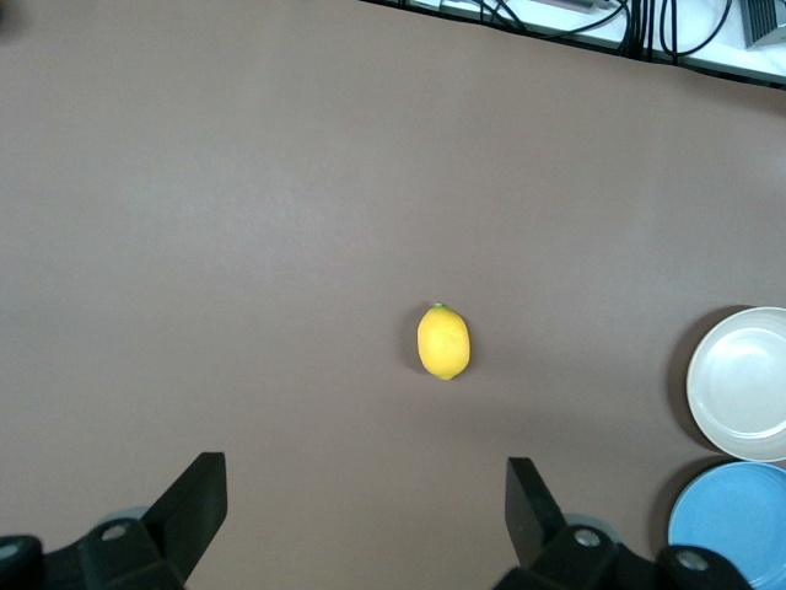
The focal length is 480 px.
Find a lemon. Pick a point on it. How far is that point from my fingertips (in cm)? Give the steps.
Where the fingertips would meet: pixel (367, 480), depth ≈ 16.4 cm
Lemon: pixel (442, 342), depth ≈ 55.8 cm
Ahead = object depth − fingertip depth = 55.8 − 16.4 = 39.4 cm
Right of the fingertips ≈ 6.4 cm
Down from the fingertips ≈ -1.3 cm
Distance = √(ahead² + right² + down²) = √(39.4² + 6.4² + (-1.3)²) = 39.9 cm
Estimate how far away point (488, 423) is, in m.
0.622
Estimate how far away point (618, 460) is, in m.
0.623
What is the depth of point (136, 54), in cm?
60.5
